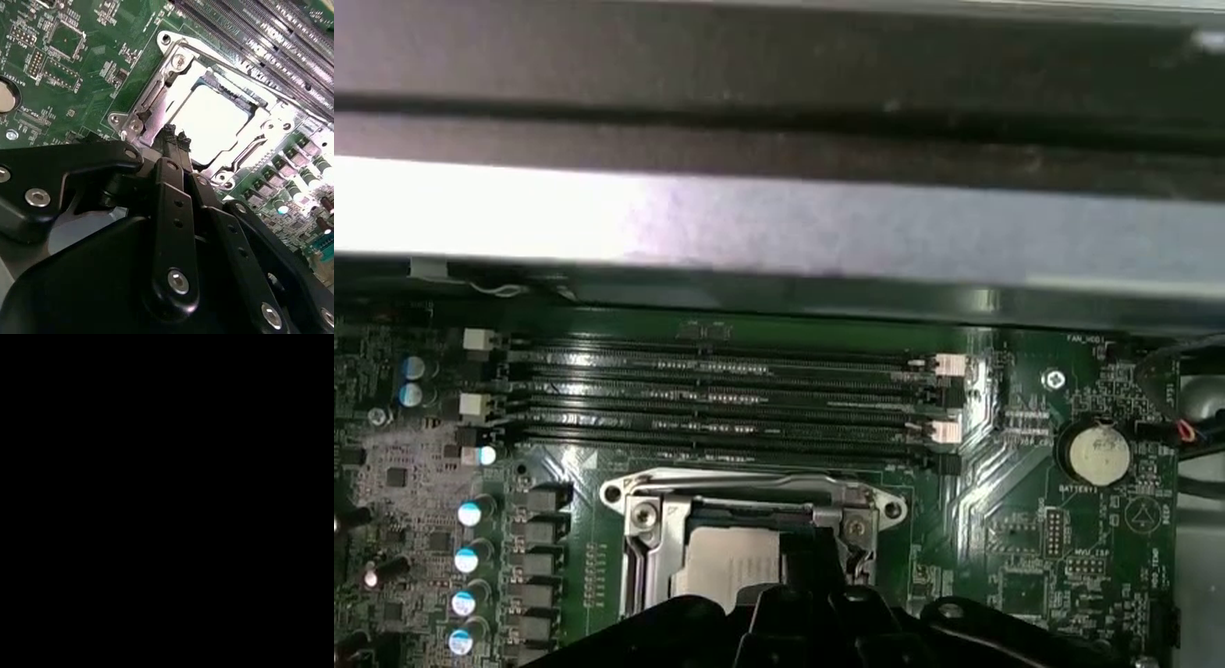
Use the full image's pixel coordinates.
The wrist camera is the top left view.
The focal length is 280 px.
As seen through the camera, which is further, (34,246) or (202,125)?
(202,125)

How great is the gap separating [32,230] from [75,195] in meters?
0.029

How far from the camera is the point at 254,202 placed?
0.678 feet

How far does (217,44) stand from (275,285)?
119mm

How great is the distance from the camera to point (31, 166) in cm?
7.9

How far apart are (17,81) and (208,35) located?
113mm

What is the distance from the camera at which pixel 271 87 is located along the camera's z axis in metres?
0.165

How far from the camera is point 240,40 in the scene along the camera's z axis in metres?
0.148

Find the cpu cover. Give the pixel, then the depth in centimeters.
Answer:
[170,73], 15.6 centimeters

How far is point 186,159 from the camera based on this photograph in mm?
140

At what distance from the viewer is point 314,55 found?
0.509ft

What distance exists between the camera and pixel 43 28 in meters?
0.142

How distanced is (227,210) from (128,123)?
3.29 inches

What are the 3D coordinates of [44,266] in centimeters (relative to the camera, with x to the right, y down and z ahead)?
(-2.7, 2.2, 5.9)

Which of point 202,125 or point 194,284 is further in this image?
point 202,125

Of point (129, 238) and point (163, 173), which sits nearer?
point (129, 238)

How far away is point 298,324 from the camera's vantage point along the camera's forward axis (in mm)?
83

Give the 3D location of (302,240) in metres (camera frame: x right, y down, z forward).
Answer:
(0.115, 0.063, 0.242)
